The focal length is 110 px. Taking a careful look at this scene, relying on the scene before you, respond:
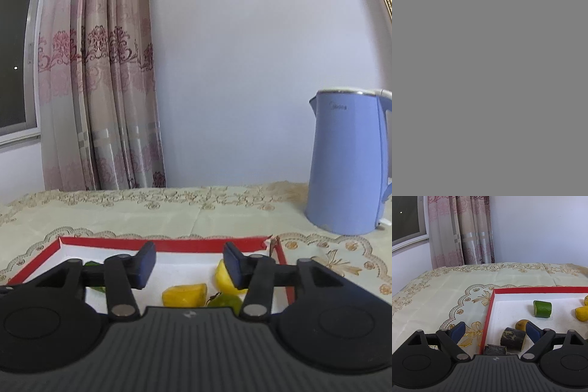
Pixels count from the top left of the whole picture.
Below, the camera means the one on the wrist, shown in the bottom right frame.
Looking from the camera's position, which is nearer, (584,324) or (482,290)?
(584,324)

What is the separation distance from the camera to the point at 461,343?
0.19 meters

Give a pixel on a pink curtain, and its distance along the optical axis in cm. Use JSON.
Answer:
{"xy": [462, 233], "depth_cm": 77.2}

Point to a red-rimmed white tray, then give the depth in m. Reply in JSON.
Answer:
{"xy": [542, 289], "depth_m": 0.260}

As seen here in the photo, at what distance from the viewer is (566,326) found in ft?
0.60

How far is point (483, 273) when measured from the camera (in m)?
0.46

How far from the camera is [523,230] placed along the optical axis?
0.99m

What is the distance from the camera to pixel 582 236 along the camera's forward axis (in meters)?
0.72

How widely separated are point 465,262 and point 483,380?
916mm

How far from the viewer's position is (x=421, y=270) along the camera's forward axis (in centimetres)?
79.5

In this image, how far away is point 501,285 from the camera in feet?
1.19

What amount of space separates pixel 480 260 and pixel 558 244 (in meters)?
0.79

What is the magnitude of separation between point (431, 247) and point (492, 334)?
2.904ft

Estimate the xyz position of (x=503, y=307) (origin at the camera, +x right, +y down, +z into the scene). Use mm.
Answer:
(31, 31, 262)

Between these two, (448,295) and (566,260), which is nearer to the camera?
(448,295)

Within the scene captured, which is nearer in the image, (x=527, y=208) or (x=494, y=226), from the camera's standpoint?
(x=527, y=208)

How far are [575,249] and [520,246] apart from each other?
0.60m

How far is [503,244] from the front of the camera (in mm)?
1162

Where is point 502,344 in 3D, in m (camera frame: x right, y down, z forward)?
(0.018, 0.076, 0.156)

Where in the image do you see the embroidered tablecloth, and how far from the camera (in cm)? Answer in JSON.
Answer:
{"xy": [444, 294], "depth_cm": 35.5}
